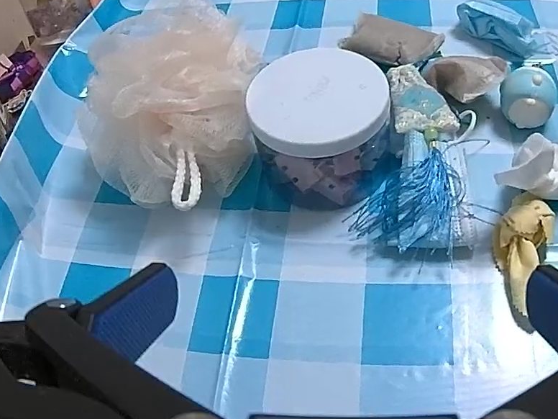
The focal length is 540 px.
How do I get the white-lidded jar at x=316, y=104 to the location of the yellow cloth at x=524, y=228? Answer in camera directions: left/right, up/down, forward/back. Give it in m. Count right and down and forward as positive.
0.132, 0.079, -0.024
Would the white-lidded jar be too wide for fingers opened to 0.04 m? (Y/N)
Y
